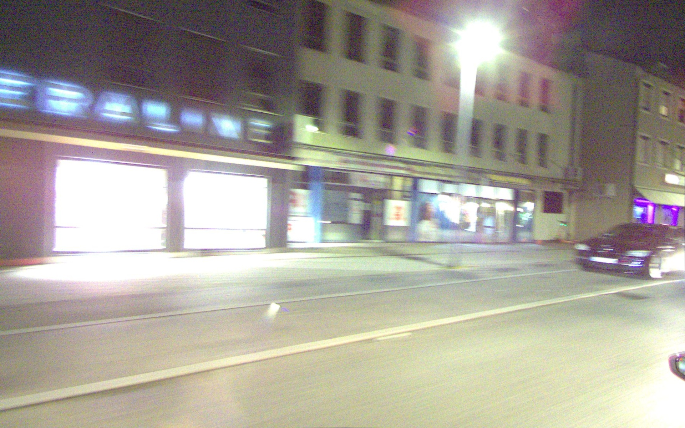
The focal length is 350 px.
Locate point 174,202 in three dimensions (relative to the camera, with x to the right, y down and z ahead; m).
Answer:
(-4.83, -0.40, 9.94)

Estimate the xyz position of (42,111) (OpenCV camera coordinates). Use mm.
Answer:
(-7061, -2367, 8206)

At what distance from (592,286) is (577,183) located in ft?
44.9

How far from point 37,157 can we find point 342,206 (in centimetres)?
978

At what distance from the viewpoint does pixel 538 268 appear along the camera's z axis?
9964 millimetres

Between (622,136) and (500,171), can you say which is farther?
(622,136)

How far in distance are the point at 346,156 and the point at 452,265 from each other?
6.38 metres

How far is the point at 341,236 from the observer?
14.8m

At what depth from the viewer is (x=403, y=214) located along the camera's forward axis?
16031 millimetres

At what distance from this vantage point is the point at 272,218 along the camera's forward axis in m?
11.4

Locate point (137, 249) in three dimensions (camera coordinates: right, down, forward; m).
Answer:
(-5.65, 0.85, 9.58)

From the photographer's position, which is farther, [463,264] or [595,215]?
[595,215]

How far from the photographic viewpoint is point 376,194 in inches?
632

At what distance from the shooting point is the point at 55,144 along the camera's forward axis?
8074 mm

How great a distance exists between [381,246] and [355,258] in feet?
11.3

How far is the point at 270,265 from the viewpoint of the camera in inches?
352

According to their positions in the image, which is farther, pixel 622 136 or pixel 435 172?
pixel 622 136

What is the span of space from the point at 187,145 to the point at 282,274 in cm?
448

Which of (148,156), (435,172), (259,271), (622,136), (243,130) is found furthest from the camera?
(622,136)

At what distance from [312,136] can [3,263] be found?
9.48 m

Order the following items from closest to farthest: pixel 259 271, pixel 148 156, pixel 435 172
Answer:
1. pixel 259 271
2. pixel 148 156
3. pixel 435 172

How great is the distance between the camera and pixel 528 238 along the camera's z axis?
2017 centimetres

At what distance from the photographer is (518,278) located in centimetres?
833
